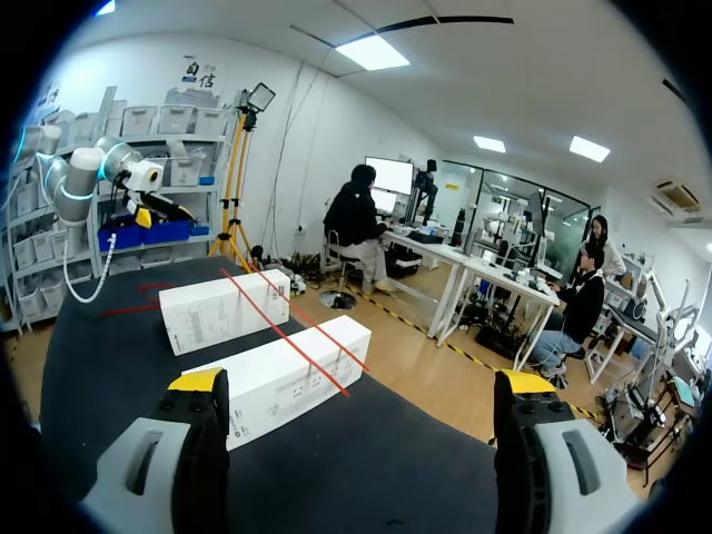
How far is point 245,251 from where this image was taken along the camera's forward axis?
250.4 centimetres

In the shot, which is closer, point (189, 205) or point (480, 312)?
point (189, 205)

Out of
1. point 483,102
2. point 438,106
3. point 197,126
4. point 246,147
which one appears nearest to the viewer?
point 197,126

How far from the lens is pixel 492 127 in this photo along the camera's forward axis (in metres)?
2.849

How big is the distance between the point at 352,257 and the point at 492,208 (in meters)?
4.693

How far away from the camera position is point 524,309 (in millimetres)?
2970

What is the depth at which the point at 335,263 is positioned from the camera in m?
2.984

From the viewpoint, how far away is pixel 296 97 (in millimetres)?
2164

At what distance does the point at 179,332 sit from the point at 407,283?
3.012 metres

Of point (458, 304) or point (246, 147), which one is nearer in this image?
point (246, 147)

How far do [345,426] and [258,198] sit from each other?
2.613m

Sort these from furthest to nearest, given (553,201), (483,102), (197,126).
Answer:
(553,201)
(483,102)
(197,126)

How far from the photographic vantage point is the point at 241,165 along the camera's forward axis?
73.40 inches

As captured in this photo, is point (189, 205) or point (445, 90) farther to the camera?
point (445, 90)

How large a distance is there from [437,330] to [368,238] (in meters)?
1.019

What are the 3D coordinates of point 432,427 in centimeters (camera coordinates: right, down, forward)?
(11.5, 25.4, 31.0)

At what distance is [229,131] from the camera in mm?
1670

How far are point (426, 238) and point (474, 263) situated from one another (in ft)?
1.444

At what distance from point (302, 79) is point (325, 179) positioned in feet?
4.794

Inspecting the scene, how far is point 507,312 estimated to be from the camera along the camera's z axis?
8.048 feet

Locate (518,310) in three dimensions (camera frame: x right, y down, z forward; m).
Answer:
(2.353, 0.578, 2.919)

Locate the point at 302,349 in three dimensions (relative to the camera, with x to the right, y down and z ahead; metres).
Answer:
(-0.079, 0.103, 0.293)

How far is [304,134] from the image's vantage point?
248.6 cm
